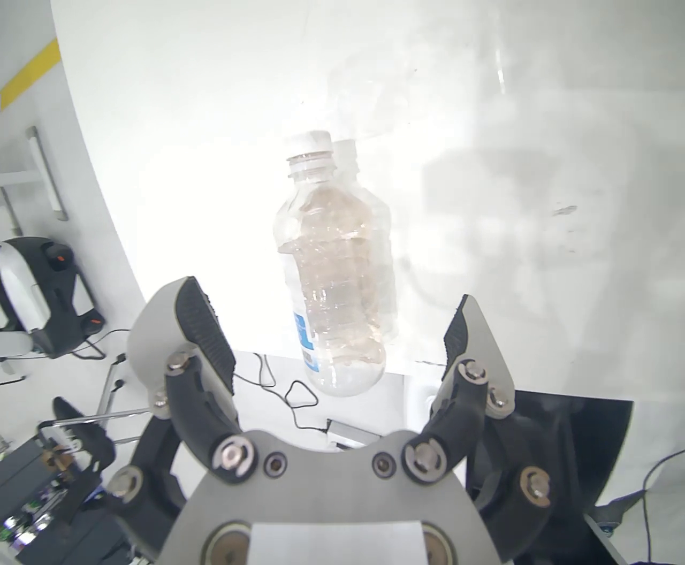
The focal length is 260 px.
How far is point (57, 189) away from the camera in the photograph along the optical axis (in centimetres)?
121.6

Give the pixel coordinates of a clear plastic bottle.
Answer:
(334, 267)

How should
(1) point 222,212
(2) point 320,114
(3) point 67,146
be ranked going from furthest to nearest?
(3) point 67,146 > (1) point 222,212 > (2) point 320,114

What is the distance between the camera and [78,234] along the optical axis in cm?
130.4

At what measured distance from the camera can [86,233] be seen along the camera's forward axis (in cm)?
128.1

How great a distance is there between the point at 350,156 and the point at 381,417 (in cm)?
122.3

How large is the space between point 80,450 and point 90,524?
8.922 ft

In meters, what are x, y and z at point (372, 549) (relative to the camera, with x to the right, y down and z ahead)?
(0.007, 0.050, 0.045)

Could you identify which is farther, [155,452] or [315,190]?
[315,190]

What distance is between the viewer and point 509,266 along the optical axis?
6.91 inches

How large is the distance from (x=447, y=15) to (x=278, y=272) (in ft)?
0.70

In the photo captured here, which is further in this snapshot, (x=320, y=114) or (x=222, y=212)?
(x=222, y=212)

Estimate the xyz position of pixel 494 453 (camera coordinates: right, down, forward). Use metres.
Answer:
(0.048, 0.050, 0.073)

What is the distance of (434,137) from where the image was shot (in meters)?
0.16

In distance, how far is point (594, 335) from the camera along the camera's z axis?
0.569 ft

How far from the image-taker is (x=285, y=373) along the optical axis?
1.24 meters

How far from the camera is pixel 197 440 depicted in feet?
0.22

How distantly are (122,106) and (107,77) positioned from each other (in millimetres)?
30
